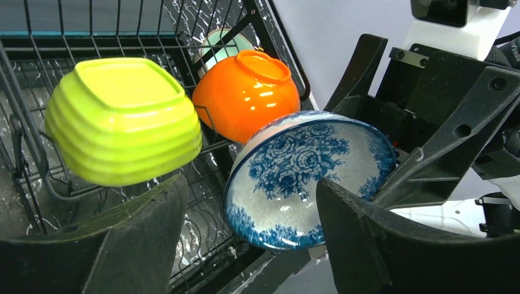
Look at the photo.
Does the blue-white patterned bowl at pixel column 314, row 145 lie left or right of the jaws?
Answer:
right
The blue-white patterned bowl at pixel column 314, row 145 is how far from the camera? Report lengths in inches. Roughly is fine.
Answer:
about 7 in
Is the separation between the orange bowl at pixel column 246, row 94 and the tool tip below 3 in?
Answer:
nope
